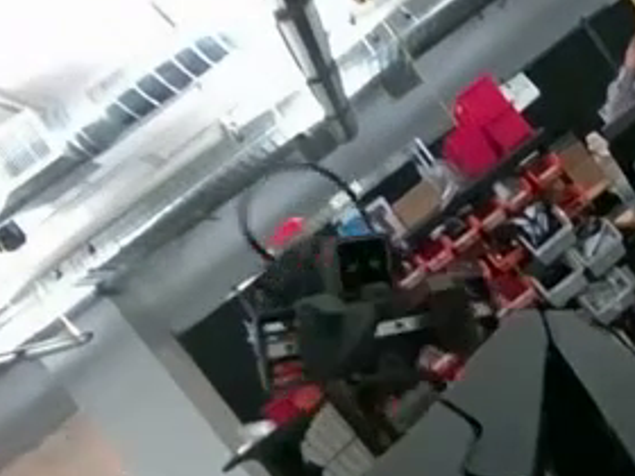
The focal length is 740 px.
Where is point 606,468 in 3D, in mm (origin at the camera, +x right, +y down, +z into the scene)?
(28, 23, 68)

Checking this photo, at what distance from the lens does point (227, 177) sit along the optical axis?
16.627 feet

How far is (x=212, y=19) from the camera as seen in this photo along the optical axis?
413.0 cm

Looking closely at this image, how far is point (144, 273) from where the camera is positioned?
5.352 meters

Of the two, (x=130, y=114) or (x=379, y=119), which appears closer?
(x=130, y=114)

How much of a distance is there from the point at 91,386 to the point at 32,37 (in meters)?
2.603

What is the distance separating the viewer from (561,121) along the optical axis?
4.597 metres

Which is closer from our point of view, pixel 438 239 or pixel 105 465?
pixel 438 239

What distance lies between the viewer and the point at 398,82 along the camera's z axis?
4869 mm

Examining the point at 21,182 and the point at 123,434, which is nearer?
the point at 21,182

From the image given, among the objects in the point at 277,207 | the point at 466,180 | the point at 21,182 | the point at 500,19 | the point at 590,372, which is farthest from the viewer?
the point at 277,207

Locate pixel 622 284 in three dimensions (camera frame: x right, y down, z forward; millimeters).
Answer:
(959, 150, 2188)

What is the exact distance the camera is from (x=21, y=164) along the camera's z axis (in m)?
4.035

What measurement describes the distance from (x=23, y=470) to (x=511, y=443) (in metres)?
5.835

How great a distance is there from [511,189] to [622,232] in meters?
0.446

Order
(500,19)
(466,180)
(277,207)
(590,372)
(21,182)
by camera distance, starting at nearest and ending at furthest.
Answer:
(590,372)
(466,180)
(21,182)
(500,19)
(277,207)

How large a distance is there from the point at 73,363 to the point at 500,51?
3.552m

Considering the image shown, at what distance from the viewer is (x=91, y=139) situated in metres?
4.126

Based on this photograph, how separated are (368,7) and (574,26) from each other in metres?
1.385

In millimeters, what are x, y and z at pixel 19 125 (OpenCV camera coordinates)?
(-1463, -571, 4043)

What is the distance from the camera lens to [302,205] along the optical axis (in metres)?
5.142

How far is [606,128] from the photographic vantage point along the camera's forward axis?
2254 millimetres

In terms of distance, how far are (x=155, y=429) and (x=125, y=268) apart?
1.099 metres
